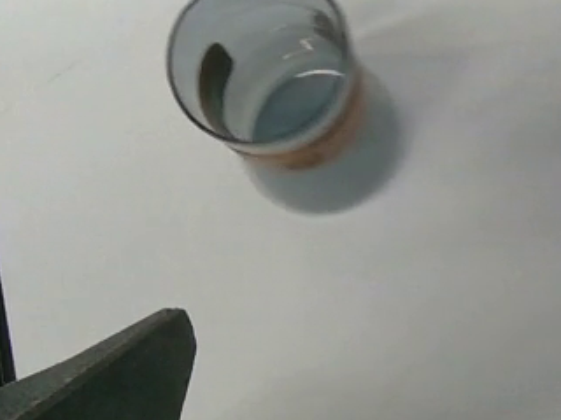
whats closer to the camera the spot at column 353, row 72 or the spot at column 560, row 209 The spot at column 353, row 72
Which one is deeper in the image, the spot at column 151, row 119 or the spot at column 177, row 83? The spot at column 151, row 119
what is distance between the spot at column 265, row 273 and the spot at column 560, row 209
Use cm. About 16.5 cm
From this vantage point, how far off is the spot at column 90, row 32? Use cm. About 44.0 cm
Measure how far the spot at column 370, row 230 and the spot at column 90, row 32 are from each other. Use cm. About 21.0 cm
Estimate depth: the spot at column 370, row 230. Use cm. About 37.6 cm
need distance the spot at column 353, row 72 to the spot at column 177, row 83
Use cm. About 6.8 cm
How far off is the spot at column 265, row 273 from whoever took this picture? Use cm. About 38.8 cm
